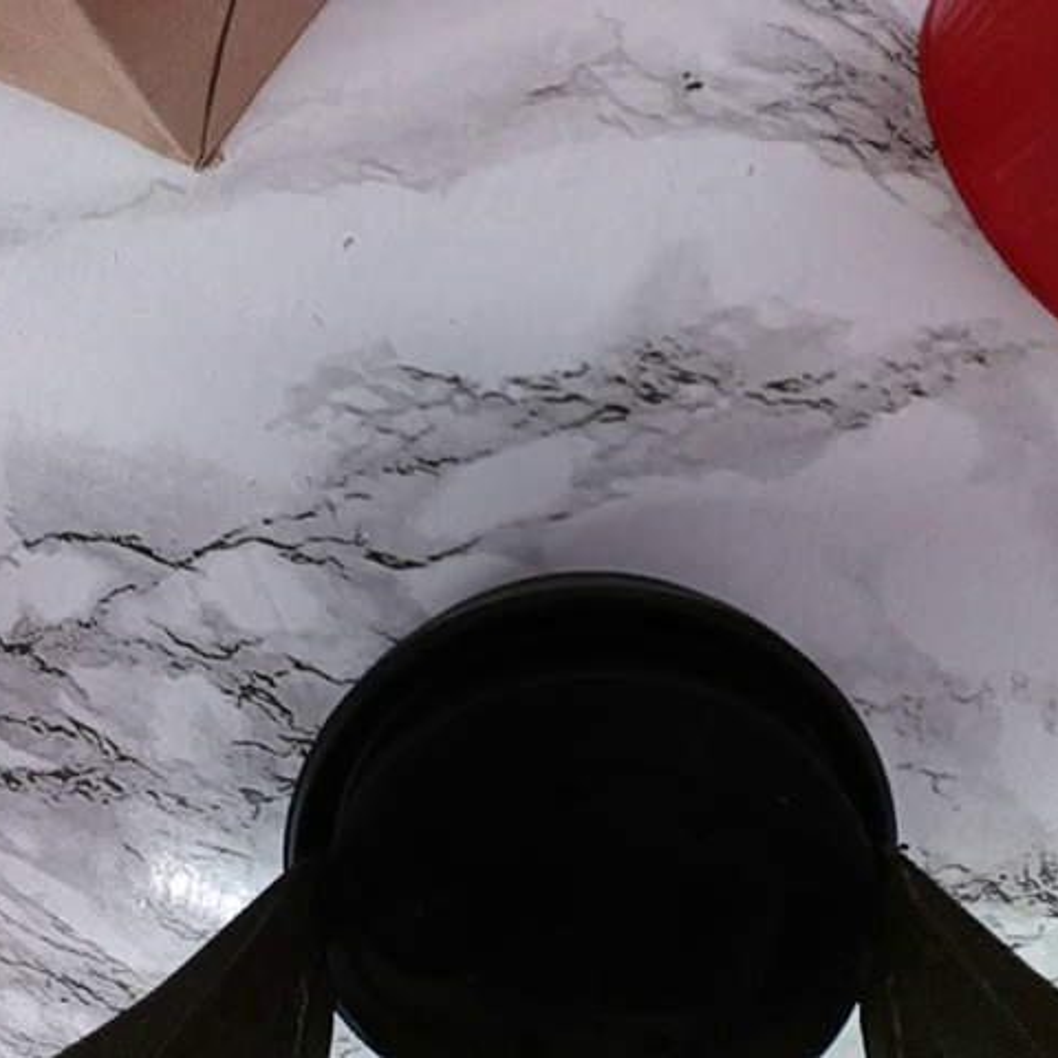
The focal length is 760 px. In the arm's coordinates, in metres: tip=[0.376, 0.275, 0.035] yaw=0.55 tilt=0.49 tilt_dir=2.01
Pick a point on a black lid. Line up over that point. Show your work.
Black lid: pixel (596, 814)
Spot straight below the gripper: (598, 907)
Gap right in the picture ~ -0.001 m
Gap up in the picture ~ 0.017 m
Picture right, in the arm's axes = (cos(yaw), sin(yaw)) = (cos(0.55), sin(0.55)) = (0.853, 0.523)
Picture up, in the arm's axes = (-sin(yaw), cos(yaw)) = (-0.523, 0.853)
Move = gap right * picture right + gap up * picture up = -0.001 * (0.853, 0.523) + 0.017 * (-0.523, 0.853) = (-0.010, 0.014) m
New position = tip + move = (0.376, 0.275) + (-0.010, 0.014) = (0.366, 0.289) m
Distance to move = sqrt((-0.010)**2 + 0.014**2) = 0.017 m
Already lined up (within 0.02 m)? 0.017 < 0.02, so yes
